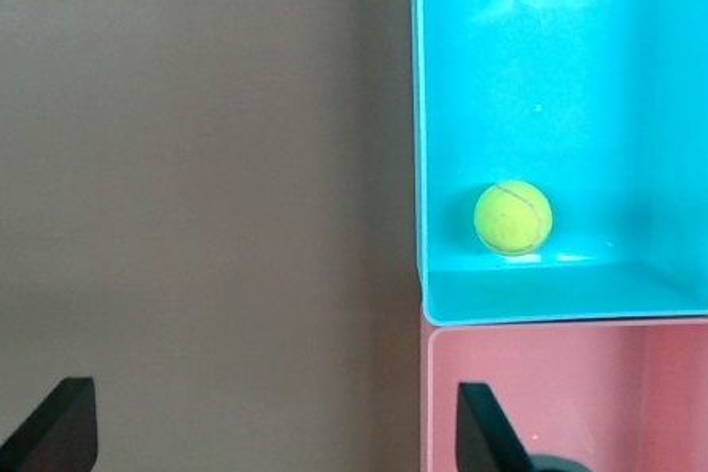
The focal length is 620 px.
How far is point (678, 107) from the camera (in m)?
0.526
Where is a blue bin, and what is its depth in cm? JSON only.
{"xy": [581, 18], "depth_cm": 54.8}
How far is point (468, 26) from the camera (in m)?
0.550
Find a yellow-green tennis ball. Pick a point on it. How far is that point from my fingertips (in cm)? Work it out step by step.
Where the fingertips would meet: pixel (281, 396), depth ≈ 16.4 cm
Yellow-green tennis ball: pixel (514, 210), depth ≈ 51.6 cm
Forward = object depth - fingertip depth = 51.6 - 16.4 = 35.2 cm
Right of the fingertips ≈ 17.2 cm
Down from the fingertips ≈ -2.8 cm
Distance = √(forward² + right² + down²) = √(35.2² + 17.2² + (-2.8)²) = 39.3 cm
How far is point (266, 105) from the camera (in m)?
0.561
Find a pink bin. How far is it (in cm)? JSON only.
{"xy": [613, 396], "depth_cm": 60.1}
